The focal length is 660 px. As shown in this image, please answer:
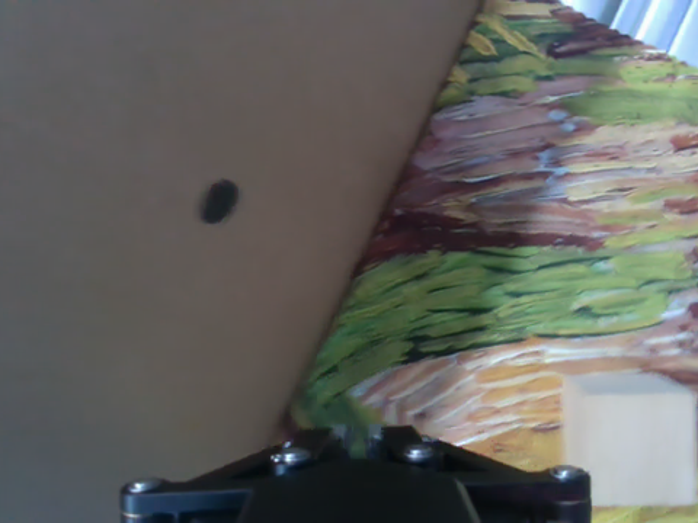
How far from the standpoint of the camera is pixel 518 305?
41.4 centimetres

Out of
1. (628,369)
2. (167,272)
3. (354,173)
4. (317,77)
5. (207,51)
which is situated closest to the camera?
(207,51)

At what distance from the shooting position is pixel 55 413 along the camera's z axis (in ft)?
0.875

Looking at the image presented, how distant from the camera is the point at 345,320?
41.6 centimetres

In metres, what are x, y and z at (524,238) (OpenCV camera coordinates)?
(0.111, -0.014, 0.413)

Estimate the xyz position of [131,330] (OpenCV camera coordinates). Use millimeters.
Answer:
(-92, 29, 282)

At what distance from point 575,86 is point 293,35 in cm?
20.5

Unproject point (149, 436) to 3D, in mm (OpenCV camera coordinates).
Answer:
(-95, 84, 319)

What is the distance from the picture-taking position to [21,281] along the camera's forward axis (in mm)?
230

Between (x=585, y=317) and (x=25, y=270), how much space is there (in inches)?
12.53

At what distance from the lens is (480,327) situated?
1.362ft

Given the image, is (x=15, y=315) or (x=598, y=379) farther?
(x=598, y=379)

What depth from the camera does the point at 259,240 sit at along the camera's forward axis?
328mm

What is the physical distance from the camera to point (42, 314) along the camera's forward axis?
0.796 feet

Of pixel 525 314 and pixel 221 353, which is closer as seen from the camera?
pixel 221 353

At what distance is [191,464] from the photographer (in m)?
0.356

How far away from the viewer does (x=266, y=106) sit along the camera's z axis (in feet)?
0.966

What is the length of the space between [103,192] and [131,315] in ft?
0.197

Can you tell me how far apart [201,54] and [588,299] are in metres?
0.280

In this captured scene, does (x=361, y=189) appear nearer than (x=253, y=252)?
No

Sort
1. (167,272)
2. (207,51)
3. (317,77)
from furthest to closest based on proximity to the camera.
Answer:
1. (317,77)
2. (167,272)
3. (207,51)

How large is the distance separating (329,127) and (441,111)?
0.104 m

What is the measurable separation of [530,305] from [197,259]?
219 mm
